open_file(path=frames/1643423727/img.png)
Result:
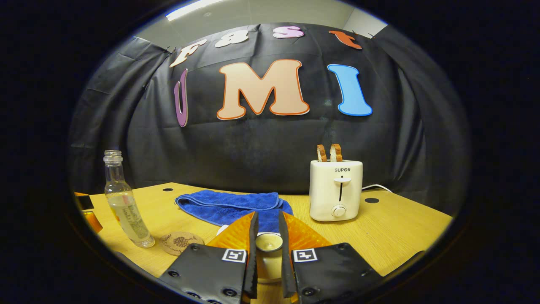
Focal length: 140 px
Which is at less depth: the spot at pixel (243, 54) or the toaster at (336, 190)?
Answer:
the toaster at (336, 190)
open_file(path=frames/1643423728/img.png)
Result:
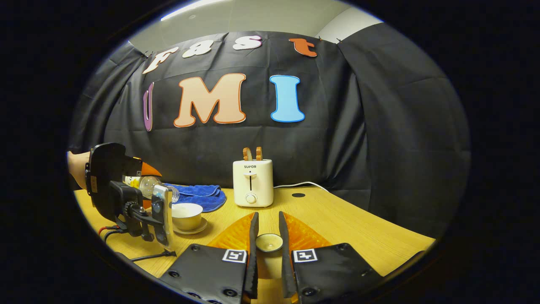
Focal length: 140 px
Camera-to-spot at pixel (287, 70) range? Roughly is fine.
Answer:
65 cm
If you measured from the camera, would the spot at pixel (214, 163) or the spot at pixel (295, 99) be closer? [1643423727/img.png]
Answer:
the spot at pixel (295, 99)
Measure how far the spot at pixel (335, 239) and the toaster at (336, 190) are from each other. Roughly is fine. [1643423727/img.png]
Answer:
13 cm
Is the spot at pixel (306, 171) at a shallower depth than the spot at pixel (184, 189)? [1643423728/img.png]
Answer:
no
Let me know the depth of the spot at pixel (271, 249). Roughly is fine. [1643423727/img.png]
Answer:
9 cm
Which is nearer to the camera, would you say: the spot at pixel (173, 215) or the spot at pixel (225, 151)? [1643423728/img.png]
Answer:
the spot at pixel (173, 215)
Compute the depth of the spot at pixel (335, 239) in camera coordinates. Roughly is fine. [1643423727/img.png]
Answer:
21 cm
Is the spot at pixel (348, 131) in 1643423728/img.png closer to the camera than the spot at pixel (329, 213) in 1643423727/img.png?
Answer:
no
